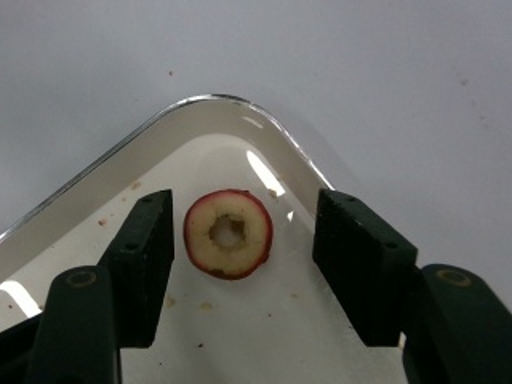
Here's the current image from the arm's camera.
How wide is the round fruit slice, so I know how far to open the claw (mm)?

~28 mm

If I'm looking through this camera, how far away is the round fruit slice (mm)?

~111 mm

What's the length of the vector from the round fruit slice at pixel [229, 223] to the white tray at pixel [255, 330] (mm)?

~42 mm

